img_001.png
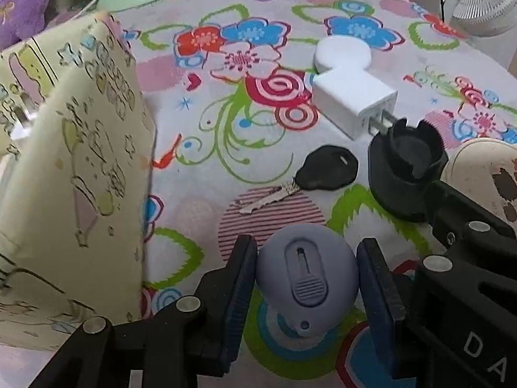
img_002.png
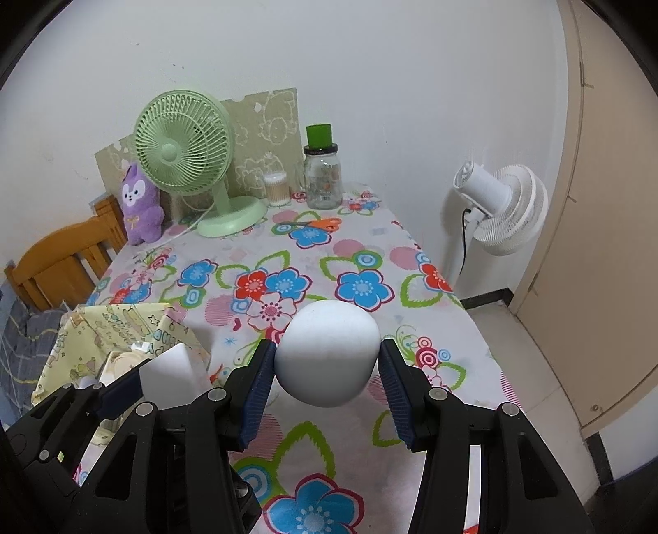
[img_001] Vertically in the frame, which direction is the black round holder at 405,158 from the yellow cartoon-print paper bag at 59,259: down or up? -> Up
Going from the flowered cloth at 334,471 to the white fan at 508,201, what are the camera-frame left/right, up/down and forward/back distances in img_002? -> Right by 18.9 inches, then up by 15.1 inches, then forward by 13.6 inches
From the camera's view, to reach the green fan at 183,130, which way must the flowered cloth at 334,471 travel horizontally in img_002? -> Left
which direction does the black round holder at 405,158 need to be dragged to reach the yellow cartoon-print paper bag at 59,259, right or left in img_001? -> Left
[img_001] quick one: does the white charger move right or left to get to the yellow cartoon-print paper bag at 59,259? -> Left
